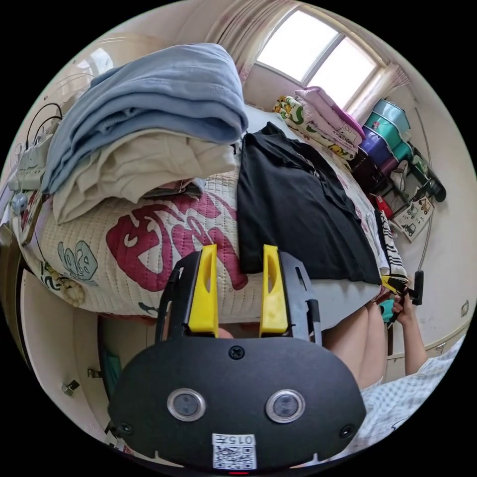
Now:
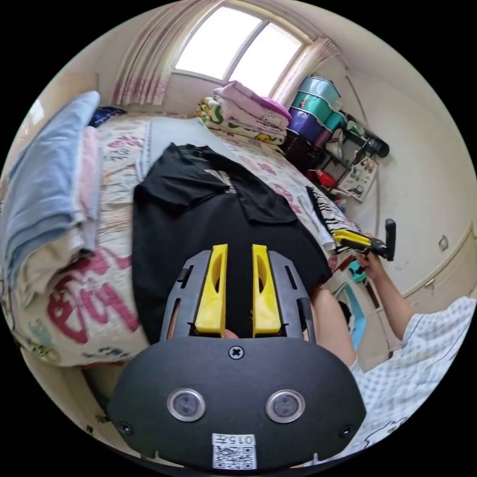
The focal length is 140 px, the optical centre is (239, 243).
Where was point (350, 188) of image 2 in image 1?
[404, 224]
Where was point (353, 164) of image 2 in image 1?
[412, 200]
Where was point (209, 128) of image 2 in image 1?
[288, 126]
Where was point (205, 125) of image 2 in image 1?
[285, 122]
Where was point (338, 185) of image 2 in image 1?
[394, 218]
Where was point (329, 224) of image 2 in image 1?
[388, 251]
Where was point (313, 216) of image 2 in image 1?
[376, 239]
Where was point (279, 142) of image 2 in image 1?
[350, 158]
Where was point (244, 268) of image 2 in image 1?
[339, 259]
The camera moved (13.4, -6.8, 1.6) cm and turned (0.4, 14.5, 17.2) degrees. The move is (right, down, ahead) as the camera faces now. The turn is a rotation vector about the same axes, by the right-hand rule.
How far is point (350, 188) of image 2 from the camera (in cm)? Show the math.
Match in image 1: (404, 224)
Lens distortion: too large to triangulate
Depth by eye ≈ 155.7 cm
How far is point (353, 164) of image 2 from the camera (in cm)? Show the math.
Match in image 1: (412, 200)
Lens distortion: too large to triangulate
Depth by eye ≈ 130.2 cm
